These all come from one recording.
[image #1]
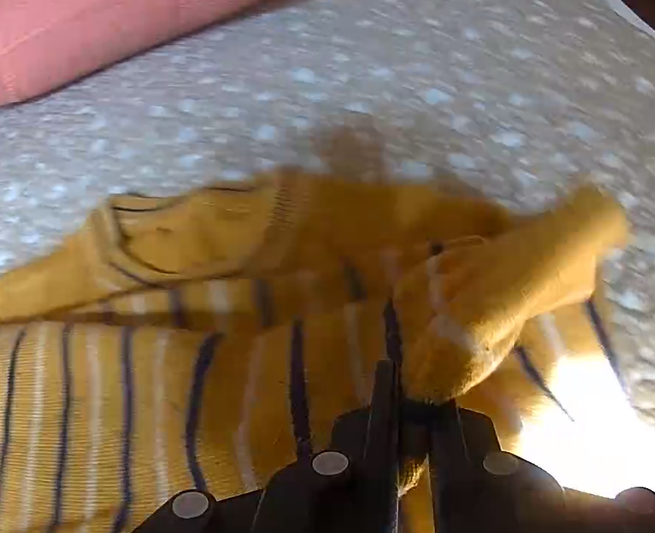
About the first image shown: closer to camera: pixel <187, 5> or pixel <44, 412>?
pixel <44, 412>

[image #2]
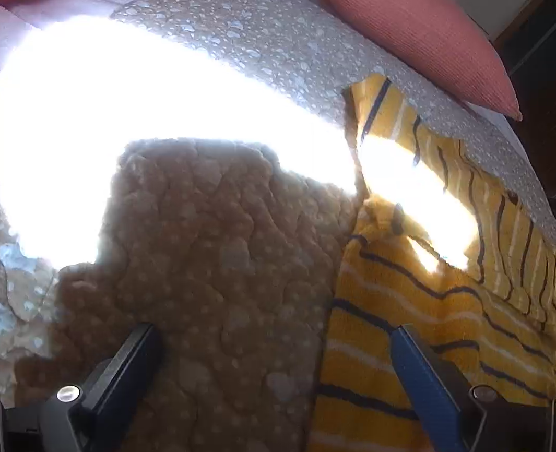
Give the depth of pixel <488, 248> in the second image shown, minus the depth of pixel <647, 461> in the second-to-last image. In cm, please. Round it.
6cm

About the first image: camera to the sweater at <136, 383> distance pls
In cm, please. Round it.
about 18cm

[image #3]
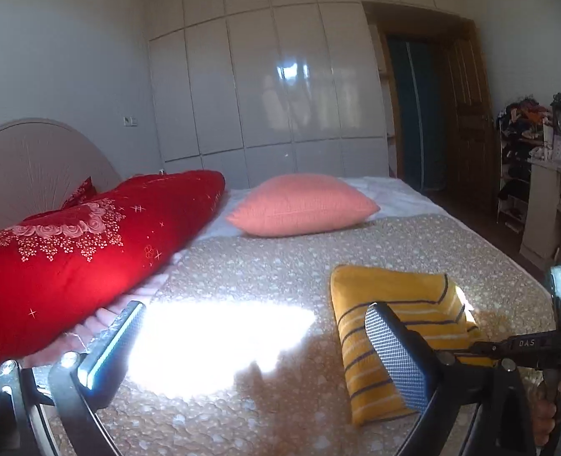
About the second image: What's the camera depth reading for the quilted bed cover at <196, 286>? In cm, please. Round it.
about 13cm

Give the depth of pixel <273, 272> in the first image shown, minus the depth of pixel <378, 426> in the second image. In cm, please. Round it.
10cm

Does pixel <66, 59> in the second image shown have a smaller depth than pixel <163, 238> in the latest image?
yes

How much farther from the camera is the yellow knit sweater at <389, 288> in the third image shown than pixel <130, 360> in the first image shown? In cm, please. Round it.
17cm

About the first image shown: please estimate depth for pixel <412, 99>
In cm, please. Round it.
about 28cm

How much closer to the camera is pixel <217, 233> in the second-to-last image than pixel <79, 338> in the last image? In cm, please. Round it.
21cm

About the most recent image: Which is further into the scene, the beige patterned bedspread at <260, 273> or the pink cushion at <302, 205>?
the pink cushion

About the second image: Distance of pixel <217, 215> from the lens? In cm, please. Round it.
about 15cm

